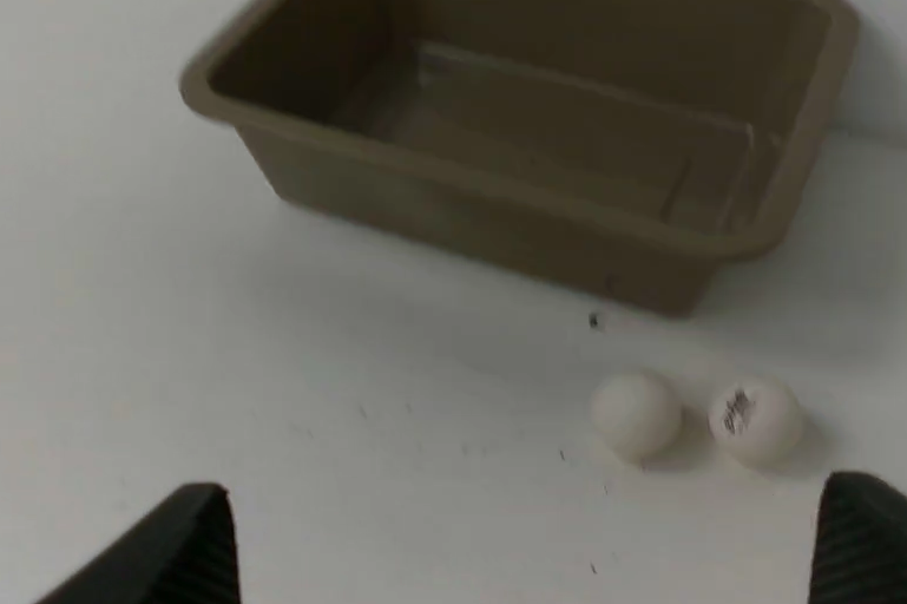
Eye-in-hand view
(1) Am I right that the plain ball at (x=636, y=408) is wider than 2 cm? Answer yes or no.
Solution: Yes
